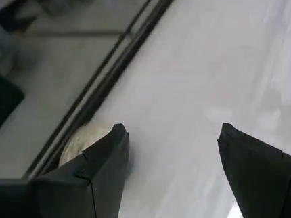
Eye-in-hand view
> Left/right offset of the pale-lidded tin located at [78, 144] with respect to the end effector in centimetres? Answer in JSON. Count right as positive.
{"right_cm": -13.5}
> Looking down the gripper's axis, how far ahead of the tips is the pale-lidded tin located at [78, 144] in centimetres? Answer in JSON.
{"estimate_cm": 21.8}
> Report the pale-lidded tin located at [78, 144]'s offset above or below the gripper's aim line in the end effector's frame. In centimetres, please. Answer in JSON. Count up as positive.
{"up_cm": -14.1}
